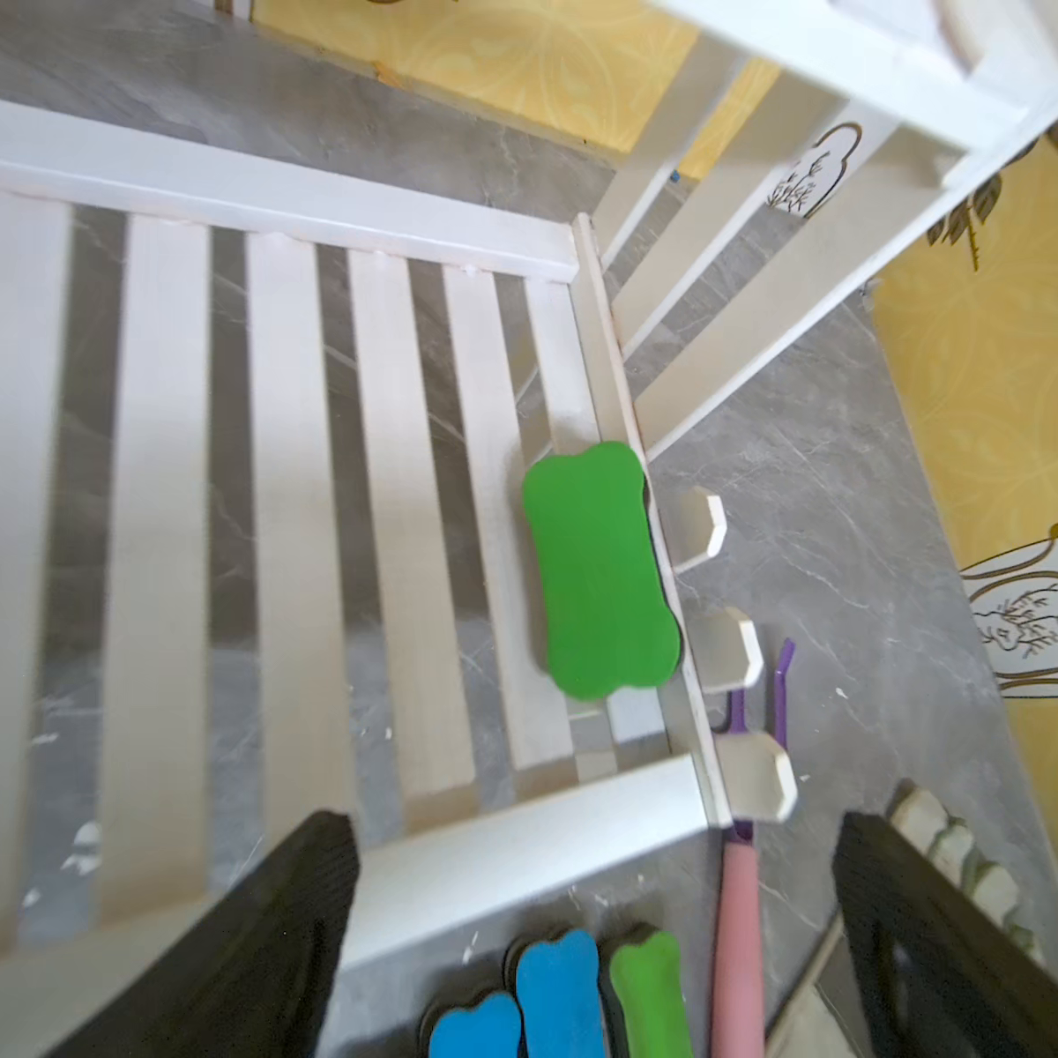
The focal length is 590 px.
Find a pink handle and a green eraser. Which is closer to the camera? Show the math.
Pink handle: at (737, 972), depth ≈ 29.6 cm
Green eraser: at (614, 637), depth ≈ 17.2 cm
Comparison: 17.2 < 29.6
Closer: green eraser
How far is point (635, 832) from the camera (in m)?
0.17
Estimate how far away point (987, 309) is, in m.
0.58
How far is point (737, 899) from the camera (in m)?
0.31
